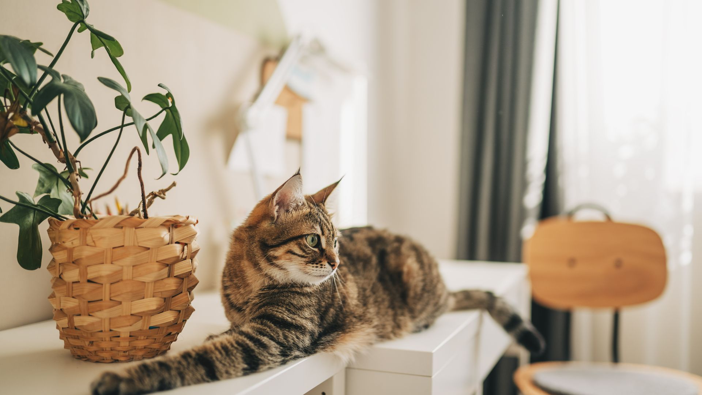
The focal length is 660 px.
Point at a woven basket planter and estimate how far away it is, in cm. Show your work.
Position in the image: (122, 284)
Opposite edges: (64, 347), (188, 216)
Apparent size = √((188 - 64)² + (347 - 216)²) = 180 px
Physical size ≈ 21.2 cm
Depth = focal length · physical size / apparent size = 660 · 21.2 / 180 = 77.7 cm
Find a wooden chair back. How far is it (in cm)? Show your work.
Position in the image: (594, 263)
Opposite edges: (524, 260), (665, 269)
Apparent size = √((665 - 524)² + (269 - 260)²) = 141 px
Physical size ≈ 36.6 cm
Depth = focal length · physical size / apparent size = 660 · 36.6 / 141 = 171.3 cm
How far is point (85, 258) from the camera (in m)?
0.76
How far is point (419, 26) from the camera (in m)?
2.35
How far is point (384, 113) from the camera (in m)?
2.31
